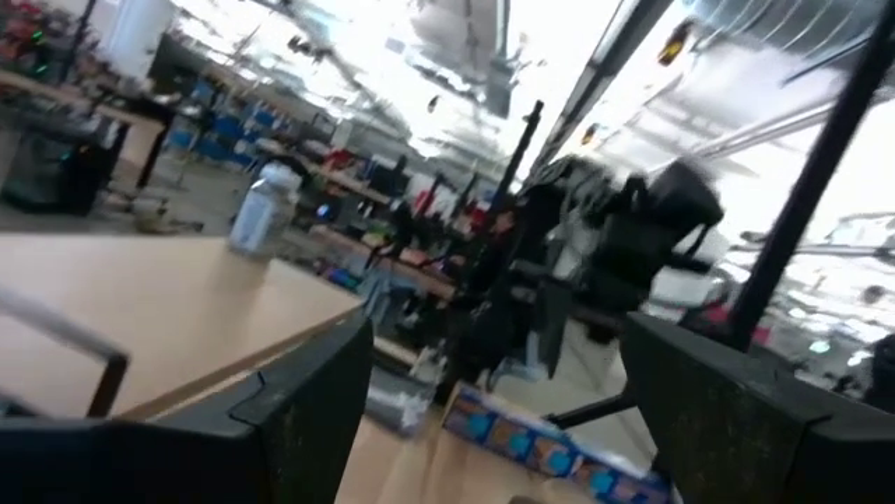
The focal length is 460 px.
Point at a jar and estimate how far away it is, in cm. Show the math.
Position in the image: (266, 216)
Edges: (247, 254), (287, 166)
Span in pixels = √((287 − 247)² + (254 − 166)²) = 97 px
Physical span ≈ 11.2 cm
Distance = focal length × physical span / span in pixels = 460 × 11.2 / 97 = 53.1 cm
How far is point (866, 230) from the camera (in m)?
3.705
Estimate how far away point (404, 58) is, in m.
4.832
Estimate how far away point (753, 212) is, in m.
4.043
